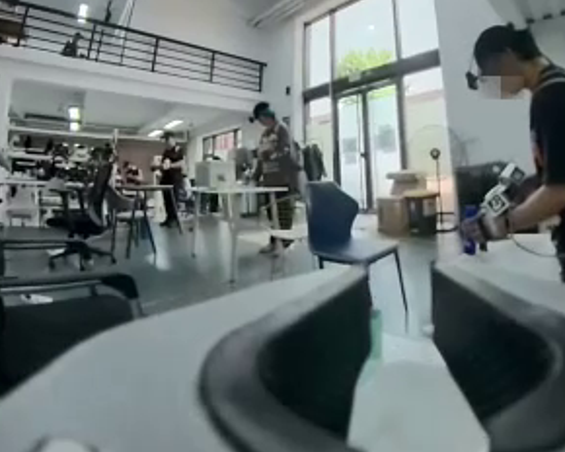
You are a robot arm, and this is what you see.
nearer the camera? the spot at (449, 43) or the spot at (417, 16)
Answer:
The spot at (449, 43) is closest.
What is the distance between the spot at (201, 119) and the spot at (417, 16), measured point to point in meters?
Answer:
That's roughly 5.14 m.
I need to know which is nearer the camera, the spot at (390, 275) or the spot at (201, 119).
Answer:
The spot at (390, 275) is the nearer one.
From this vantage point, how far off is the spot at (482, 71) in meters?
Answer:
The camera is 0.75 m from the spot at (482, 71).
